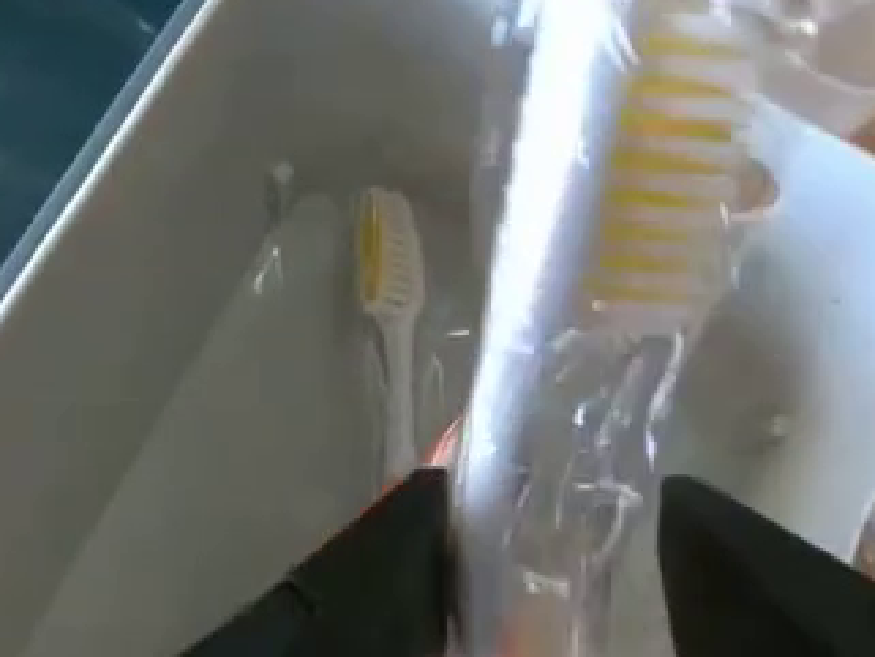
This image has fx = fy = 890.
jaw tips to the toothbrush seen at column 388, row 241 forward along the tool axis	10 cm.
L/R of the toothbrush seen at column 388, row 241 w.r.t. gripper	Left.
Cam-frame gripper up/down to face the toothbrush seen at column 388, row 241	Up.
